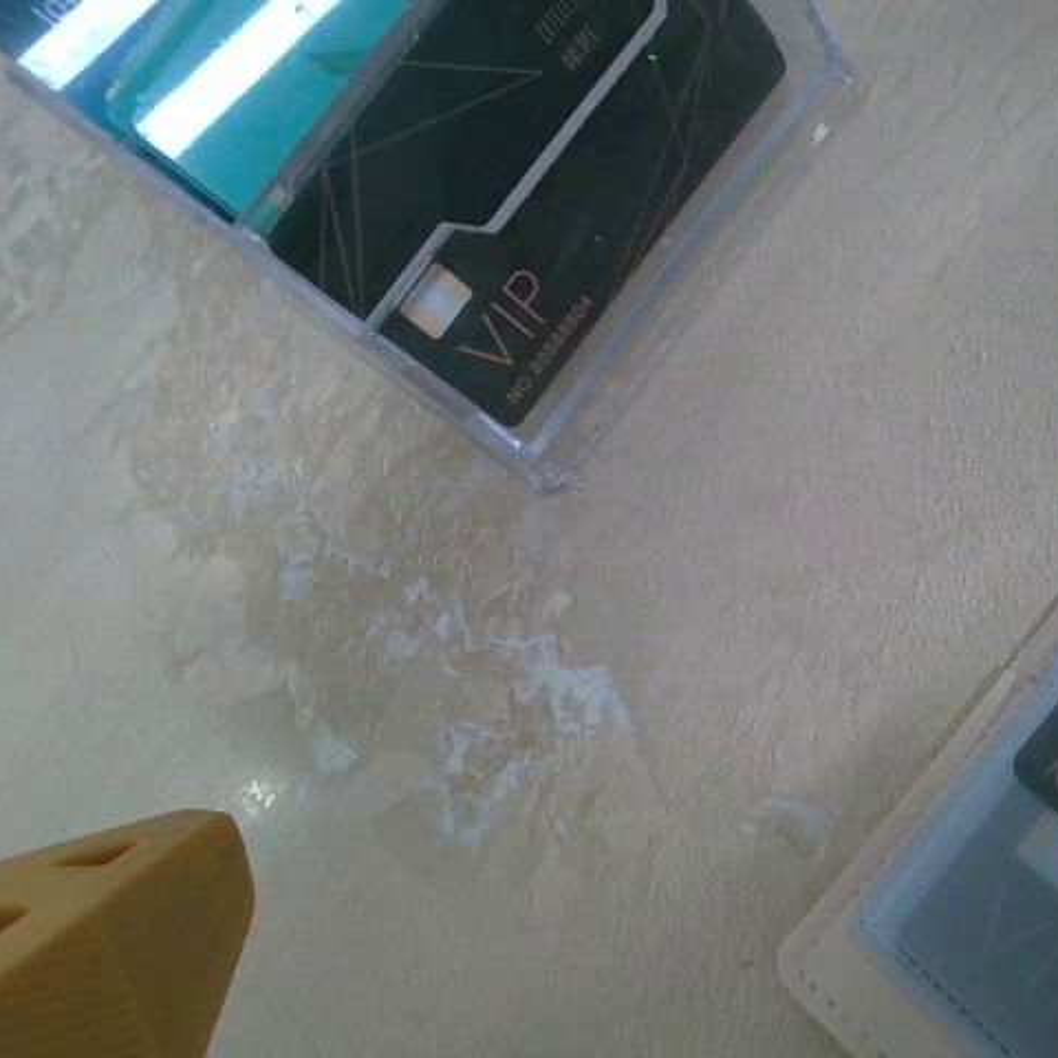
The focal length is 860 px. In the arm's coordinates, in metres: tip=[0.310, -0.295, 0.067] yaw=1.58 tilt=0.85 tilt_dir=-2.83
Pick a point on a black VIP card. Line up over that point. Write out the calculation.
Black VIP card: at (538, 199)
Where the gripper would land: (762, 837)
Error right in the picture ≈ -0.027 m
Error up in the picture ≈ 0.101 m
Picture right, in the arm's axes = (cos(yaw), sin(yaw)) = (cos(1.58), sin(1.58)) = (-0.009, 1.000)
Picture up, in the arm's axes = (-sin(yaw), cos(yaw)) = (-1.000, -0.009)
Move = error right · picture right + error up · picture up = -0.027 · (-0.009, 1.000) + 0.101 · (-1.000, -0.009) = (-0.101, -0.028) m
New position = tip + move = (0.310, -0.295) + (-0.101, -0.028) = (0.209, -0.323) m
Distance to move = √((-0.101)² + (-0.028)²) = 0.105 m
Lined up before moving (within 0.02 m)? 0.105 ≥ 0.02, so no
